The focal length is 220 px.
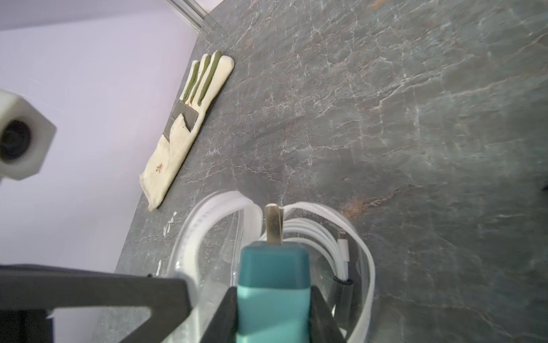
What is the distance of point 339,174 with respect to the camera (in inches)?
6.65

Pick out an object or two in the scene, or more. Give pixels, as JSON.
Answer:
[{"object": "teal charger block", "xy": [273, 267]}]

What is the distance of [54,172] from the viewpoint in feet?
1.238

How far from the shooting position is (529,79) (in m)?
0.117

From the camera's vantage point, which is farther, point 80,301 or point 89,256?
point 89,256

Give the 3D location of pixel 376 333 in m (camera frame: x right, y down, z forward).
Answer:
(0.056, 0.083, 0.123)

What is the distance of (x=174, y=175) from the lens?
0.350 metres

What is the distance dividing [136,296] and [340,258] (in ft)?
0.370

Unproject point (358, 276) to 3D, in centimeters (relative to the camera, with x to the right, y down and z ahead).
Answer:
(5.2, 6.0, 13.9)

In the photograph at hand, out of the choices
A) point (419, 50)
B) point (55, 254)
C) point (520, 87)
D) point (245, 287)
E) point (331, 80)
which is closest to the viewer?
point (245, 287)

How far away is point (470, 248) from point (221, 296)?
18.8cm

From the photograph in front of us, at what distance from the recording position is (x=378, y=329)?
12.4 cm

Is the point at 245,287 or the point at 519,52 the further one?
the point at 519,52

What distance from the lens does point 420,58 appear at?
15.7cm

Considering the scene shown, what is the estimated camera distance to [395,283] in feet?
0.412

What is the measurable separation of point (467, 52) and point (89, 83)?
545mm

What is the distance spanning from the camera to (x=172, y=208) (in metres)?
0.325

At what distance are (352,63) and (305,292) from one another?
179 millimetres
